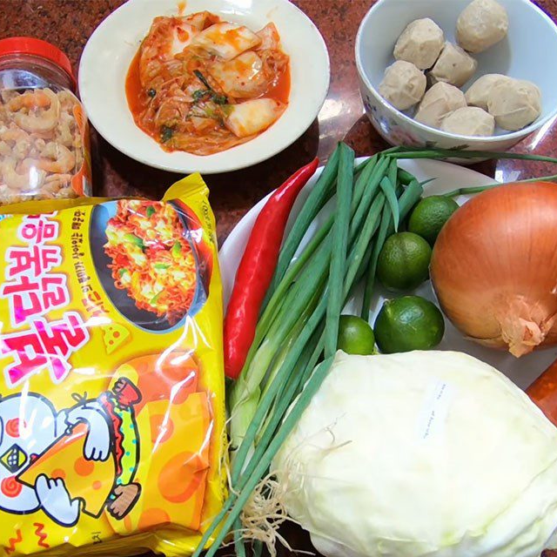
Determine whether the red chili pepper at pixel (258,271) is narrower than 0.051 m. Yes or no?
yes

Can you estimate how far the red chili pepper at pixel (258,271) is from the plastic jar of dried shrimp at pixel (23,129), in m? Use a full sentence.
The distance from the plastic jar of dried shrimp at pixel (23,129) to the red chili pepper at pixel (258,271) is 0.183 m.

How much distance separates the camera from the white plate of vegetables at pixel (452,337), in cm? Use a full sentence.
From where the picture was taken, the white plate of vegetables at pixel (452,337) is about 51.9 cm away.

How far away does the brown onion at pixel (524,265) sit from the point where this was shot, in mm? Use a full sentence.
Relative to the camera, the brown onion at pixel (524,265) sits at a depth of 447 mm.

